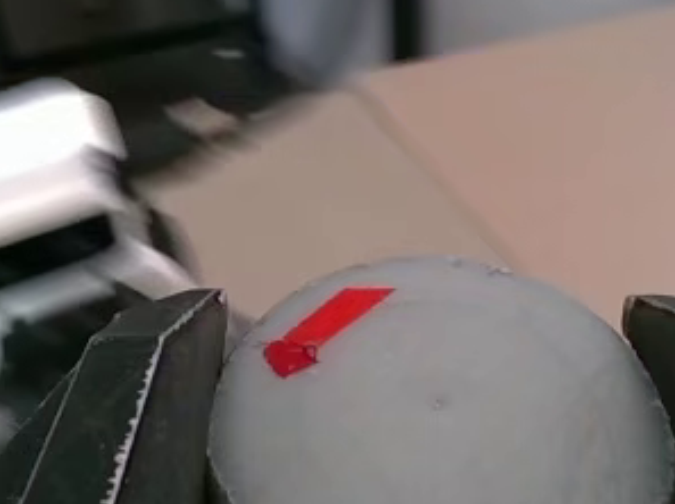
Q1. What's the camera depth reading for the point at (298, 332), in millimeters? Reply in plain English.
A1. 99 mm or so.

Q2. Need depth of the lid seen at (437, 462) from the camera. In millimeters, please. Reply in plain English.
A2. Roughly 83 mm from the viewpoint.

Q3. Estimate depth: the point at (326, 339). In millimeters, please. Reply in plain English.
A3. Around 97 mm.

